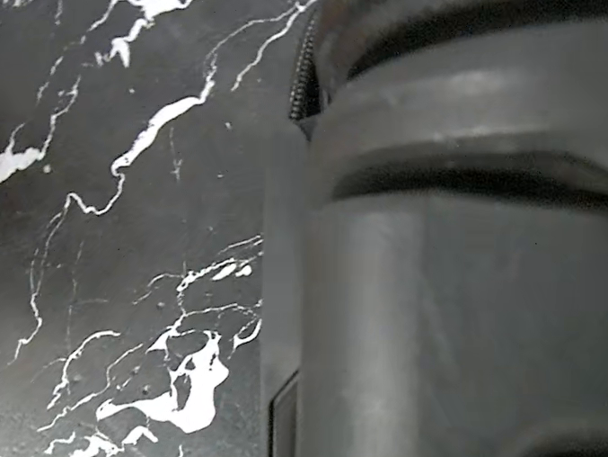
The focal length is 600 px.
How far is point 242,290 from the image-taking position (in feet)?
0.886

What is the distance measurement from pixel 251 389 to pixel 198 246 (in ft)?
0.207

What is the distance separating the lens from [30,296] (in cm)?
27.8

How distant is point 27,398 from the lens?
0.886 feet

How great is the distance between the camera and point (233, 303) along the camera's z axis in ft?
0.884

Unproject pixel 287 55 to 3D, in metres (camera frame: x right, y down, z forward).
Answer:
(-0.005, -0.074, 0.288)

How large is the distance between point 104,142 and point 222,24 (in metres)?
0.073

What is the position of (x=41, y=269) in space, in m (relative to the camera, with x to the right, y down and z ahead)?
(-0.110, 0.017, 0.279)

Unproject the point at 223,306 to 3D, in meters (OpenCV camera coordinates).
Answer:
(-0.033, 0.032, 0.270)

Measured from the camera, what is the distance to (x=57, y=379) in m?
0.270

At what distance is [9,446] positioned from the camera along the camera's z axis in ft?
0.877

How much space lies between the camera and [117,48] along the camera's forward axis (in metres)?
0.296

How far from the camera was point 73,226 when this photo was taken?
0.925 feet

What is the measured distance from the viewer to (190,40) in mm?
293
